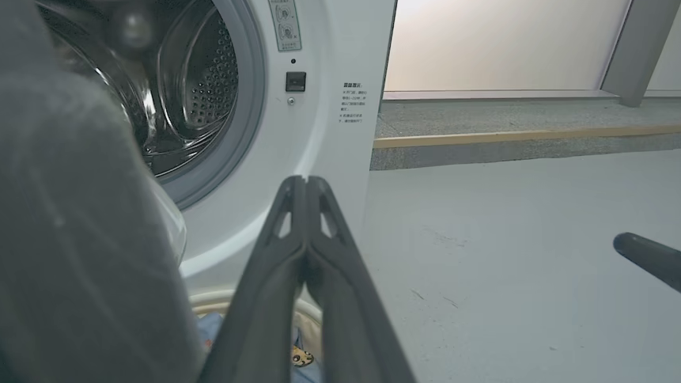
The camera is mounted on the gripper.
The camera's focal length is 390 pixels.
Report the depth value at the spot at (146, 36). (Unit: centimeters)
65.2 cm
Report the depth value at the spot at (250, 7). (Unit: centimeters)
36.2 cm
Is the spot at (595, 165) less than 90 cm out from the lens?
No
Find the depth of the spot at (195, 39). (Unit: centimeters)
68.3 cm
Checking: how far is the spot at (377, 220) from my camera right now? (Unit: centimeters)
109.4 cm
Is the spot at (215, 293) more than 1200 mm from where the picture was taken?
No
